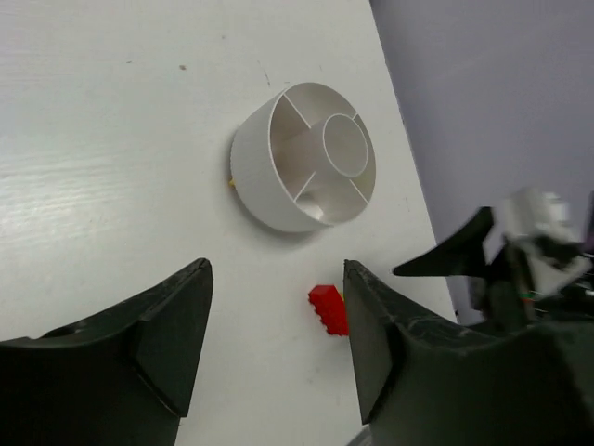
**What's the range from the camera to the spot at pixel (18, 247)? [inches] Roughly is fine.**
Roughly 11in from the viewpoint.

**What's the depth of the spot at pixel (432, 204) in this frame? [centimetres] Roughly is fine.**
Estimated at 69cm.

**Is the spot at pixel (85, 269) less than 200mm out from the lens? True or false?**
False.

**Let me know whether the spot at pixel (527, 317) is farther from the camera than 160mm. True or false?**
True.

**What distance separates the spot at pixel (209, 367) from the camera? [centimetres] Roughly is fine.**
I'd estimate 36cm.

